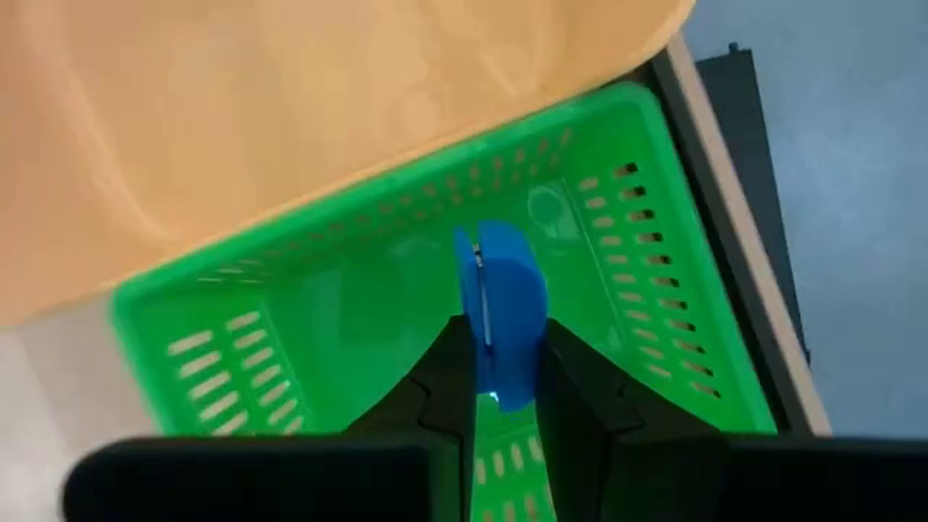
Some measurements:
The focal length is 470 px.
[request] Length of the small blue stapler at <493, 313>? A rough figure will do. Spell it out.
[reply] Four centimetres.
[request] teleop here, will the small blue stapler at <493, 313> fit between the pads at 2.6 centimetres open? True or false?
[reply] True.
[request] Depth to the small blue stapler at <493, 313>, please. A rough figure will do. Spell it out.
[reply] Nine centimetres.
